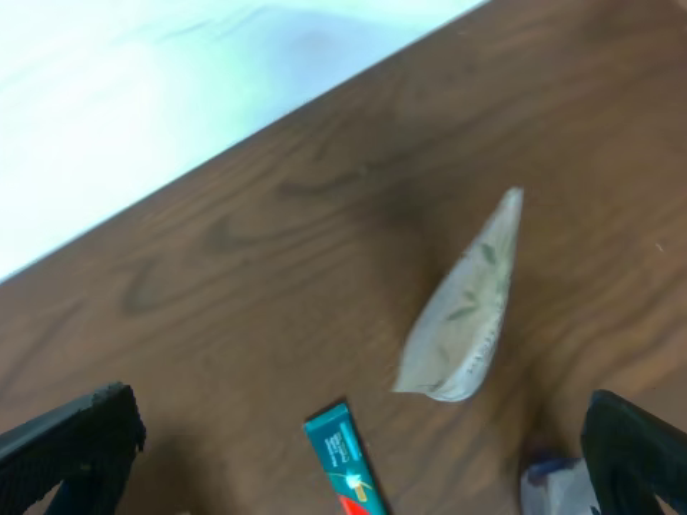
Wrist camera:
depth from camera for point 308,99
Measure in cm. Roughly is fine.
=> about 43cm
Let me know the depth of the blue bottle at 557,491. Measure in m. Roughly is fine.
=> about 0.21m
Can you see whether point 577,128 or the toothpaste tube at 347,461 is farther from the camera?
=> point 577,128
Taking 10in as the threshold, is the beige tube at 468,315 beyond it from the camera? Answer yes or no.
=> no
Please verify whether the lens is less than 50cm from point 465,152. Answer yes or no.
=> yes
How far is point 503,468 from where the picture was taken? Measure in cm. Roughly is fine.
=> about 31cm
